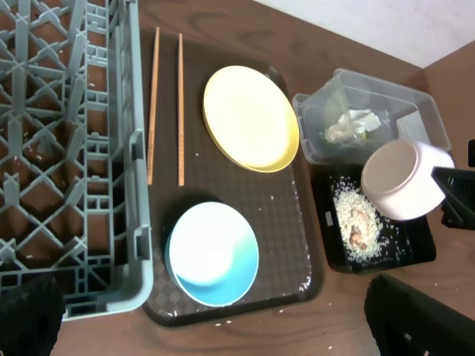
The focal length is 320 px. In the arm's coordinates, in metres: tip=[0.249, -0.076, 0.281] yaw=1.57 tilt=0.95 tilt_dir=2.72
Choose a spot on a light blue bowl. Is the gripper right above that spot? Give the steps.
Light blue bowl: at (211, 245)
Where the gripper would land: (82, 300)
Gap right in the picture ≈ 0.163 m
Gap up in the picture ≈ 0.072 m
Picture right, in the arm's axes = (cos(yaw), sin(yaw)) = (cos(1.57), sin(1.57)) = (0.001, 1.000)
Picture up, in the arm's axes = (-sin(yaw), cos(yaw)) = (-1.000, 0.001)
Move = gap right × picture right + gap up × picture up = 0.163 × (0.001, 1.000) + 0.072 × (-1.000, 0.001) = (-0.072, 0.163) m
Target = tip + move = (0.249, -0.076) + (-0.072, 0.163) = (0.177, 0.087) m
Distance to move = √((-0.072)² + 0.163²) = 0.178 m
Lined up (within 0.02 m)? 0.178 ≥ 0.02, so no
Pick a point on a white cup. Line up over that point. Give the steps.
White cup: at (402, 191)
Where the gripper would land: (82, 300)
Gap right in the picture ≈ 0.353 m
Gap up in the picture ≈ 0.135 m
Picture right, in the arm's axes = (cos(yaw), sin(yaw)) = (cos(1.57), sin(1.57)) = (0.001, 1.000)
Picture up, in the arm's axes = (-sin(yaw), cos(yaw)) = (-1.000, 0.001)
Move = gap right × picture right + gap up × picture up = 0.353 × (0.001, 1.000) + 0.135 × (-1.000, 0.001) = (-0.135, 0.353) m
Target = tip + move = (0.249, -0.076) + (-0.135, 0.353) = (0.114, 0.277) m
Distance to move = √((-0.135)² + 0.353²) = 0.378 m
Lined up already (within 0.02 m)? 0.378 ≥ 0.02, so no
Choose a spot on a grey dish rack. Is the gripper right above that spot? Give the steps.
Grey dish rack: at (40, 144)
Where the gripper would land: (82, 300)
Gap right in the picture ≈ -0.056 m
Gap up in the picture ≈ 0.160 m
Picture right, in the arm's axes = (cos(yaw), sin(yaw)) = (cos(1.57), sin(1.57)) = (0.001, 1.000)
Picture up, in the arm's axes = (-sin(yaw), cos(yaw)) = (-1.000, 0.001)
Move = gap right × picture right + gap up × picture up = -0.056 × (0.001, 1.000) + 0.160 × (-1.000, 0.001) = (-0.160, -0.056) m
Target = tip + move = (0.249, -0.076) + (-0.160, -0.056) = (0.089, -0.132) m
Distance to move = √((-0.160)² + (-0.056)²) = 0.170 m
Lined up (within 0.02 m)? 0.170 ≥ 0.02, so no
